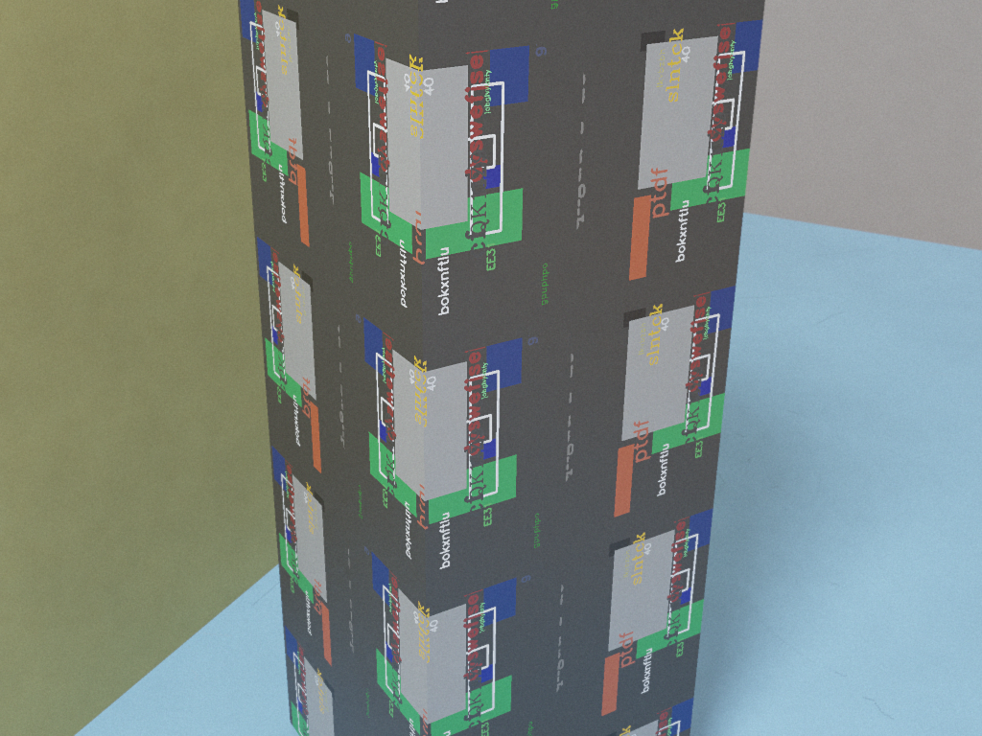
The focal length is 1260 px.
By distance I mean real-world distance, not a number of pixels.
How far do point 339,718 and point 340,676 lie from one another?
0.013 m

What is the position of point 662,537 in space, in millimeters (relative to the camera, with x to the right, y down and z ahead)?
(35, 35, 259)

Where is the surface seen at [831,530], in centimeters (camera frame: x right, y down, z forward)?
(11.1, 5.3, 40.9)

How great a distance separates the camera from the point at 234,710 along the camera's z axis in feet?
1.073

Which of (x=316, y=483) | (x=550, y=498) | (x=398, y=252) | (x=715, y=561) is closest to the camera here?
(x=398, y=252)

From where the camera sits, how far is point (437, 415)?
0.215 m

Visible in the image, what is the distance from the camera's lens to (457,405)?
0.711 ft

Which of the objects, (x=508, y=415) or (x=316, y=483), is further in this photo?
(x=316, y=483)

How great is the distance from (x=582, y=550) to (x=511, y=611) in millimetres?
19

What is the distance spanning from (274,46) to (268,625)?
0.185 m

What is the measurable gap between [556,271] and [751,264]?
16.98 inches

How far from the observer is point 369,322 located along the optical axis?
0.736ft

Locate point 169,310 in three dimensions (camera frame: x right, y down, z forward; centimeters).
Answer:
(-8.1, -1.5, 31.6)

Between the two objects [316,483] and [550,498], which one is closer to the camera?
[550,498]

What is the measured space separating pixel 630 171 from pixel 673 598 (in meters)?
0.099

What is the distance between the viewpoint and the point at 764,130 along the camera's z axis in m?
3.479

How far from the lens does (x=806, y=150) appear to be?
341.5 centimetres

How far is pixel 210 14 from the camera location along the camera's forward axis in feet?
1.008

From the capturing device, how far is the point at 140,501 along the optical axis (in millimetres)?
322

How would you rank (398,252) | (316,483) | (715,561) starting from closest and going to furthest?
(398,252) → (316,483) → (715,561)

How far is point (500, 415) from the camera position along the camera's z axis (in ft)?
0.731

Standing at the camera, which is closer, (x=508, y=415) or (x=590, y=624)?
(x=508, y=415)

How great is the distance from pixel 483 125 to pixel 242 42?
0.242ft
